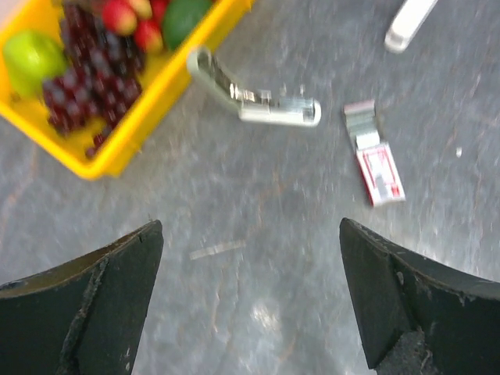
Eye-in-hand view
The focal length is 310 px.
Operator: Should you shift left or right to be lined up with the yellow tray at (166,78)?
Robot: Left
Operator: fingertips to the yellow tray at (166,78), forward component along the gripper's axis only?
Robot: 25 cm
